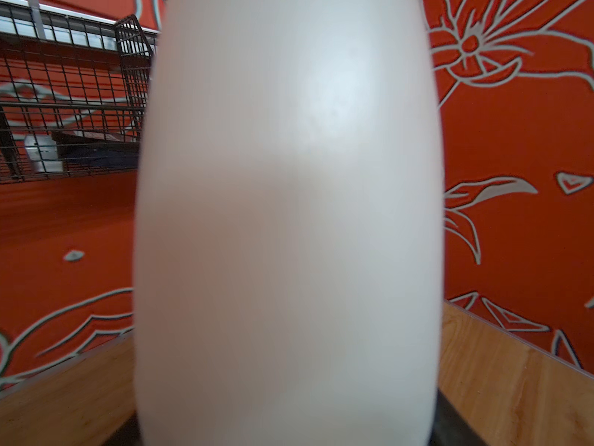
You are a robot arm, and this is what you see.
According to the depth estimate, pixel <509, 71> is 41.6 centimeters from the camera.
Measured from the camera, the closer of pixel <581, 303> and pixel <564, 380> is pixel <564, 380>.
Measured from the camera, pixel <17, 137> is 23.5 centimeters away.
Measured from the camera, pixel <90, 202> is 34.3 centimeters away.
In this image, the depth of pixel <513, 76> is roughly 41.4 centimeters.
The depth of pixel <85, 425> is 28.9 centimeters.
